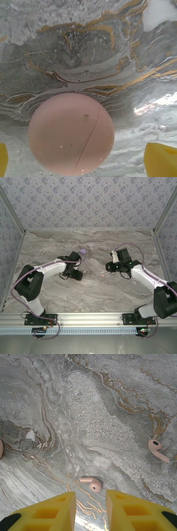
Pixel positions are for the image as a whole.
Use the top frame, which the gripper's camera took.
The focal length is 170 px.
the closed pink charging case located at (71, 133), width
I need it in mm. Approx. 48 millimetres
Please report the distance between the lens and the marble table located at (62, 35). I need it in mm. Approx. 96 millimetres
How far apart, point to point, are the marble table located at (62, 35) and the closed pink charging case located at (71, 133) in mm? Approx. 54 millimetres
